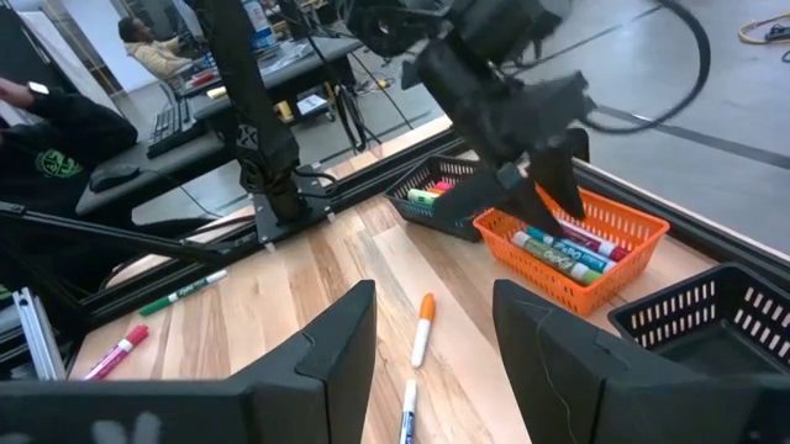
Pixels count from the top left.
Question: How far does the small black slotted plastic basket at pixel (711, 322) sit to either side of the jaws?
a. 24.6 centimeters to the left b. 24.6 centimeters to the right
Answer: b. 24.6 centimeters to the right

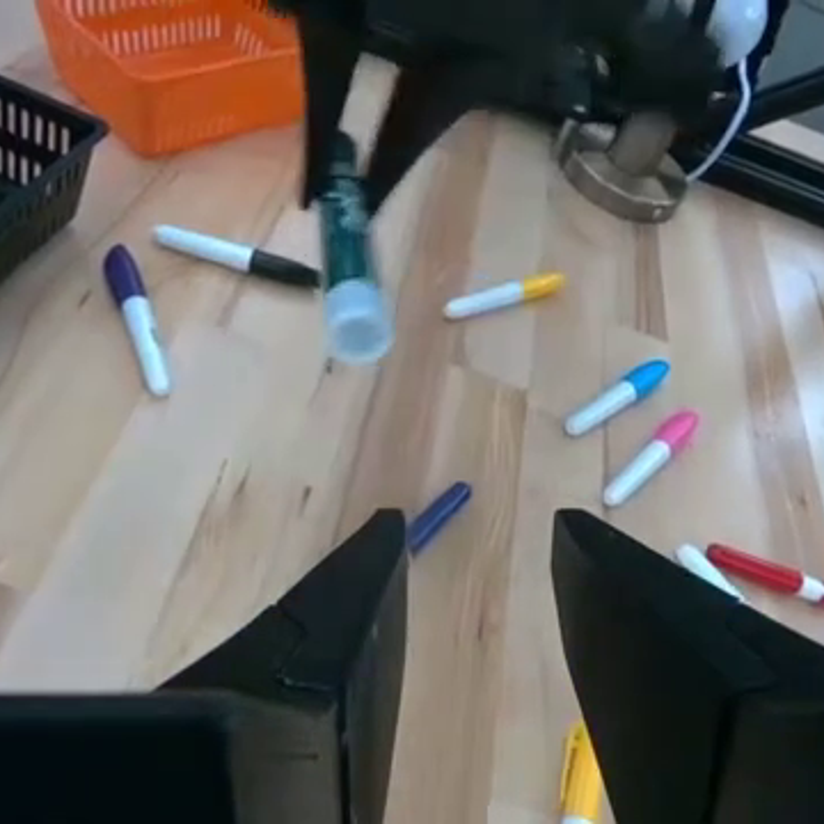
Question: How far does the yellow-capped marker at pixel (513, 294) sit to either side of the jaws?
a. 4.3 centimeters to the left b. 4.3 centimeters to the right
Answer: b. 4.3 centimeters to the right

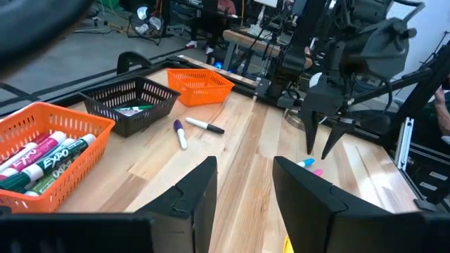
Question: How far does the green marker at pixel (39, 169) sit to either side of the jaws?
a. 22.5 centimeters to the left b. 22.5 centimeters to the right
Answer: a. 22.5 centimeters to the left

